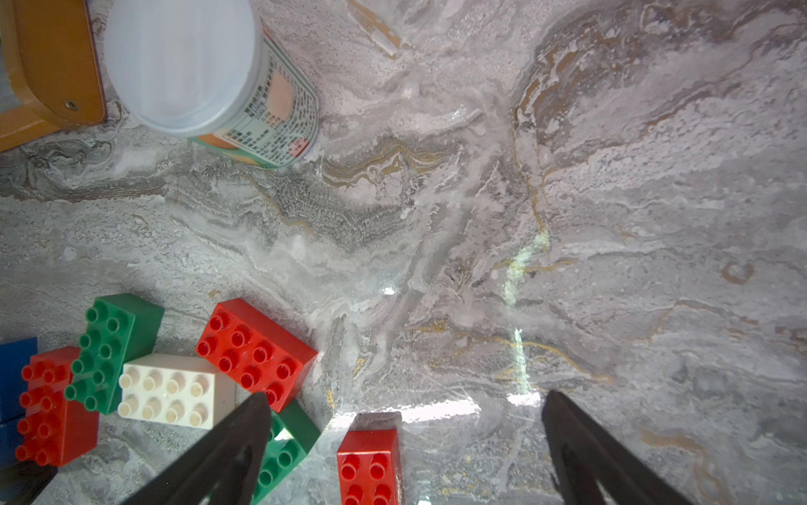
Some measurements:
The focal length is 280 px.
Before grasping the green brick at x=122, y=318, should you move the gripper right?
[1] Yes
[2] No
2
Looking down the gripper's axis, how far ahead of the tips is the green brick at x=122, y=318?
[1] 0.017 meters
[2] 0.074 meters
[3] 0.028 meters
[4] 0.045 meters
2
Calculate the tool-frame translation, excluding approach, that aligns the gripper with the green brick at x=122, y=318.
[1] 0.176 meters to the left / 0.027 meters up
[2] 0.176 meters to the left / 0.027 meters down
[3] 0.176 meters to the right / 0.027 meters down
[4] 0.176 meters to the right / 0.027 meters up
2
